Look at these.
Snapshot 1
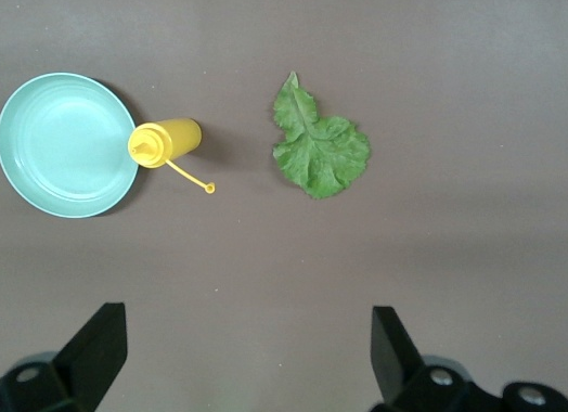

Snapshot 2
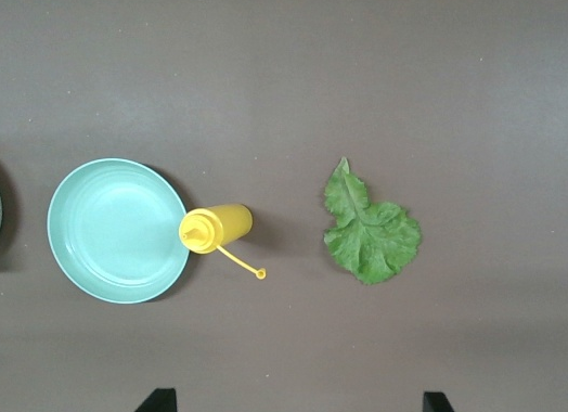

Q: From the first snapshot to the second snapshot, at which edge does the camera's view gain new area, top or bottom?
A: top
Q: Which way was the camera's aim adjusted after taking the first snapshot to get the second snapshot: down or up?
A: up
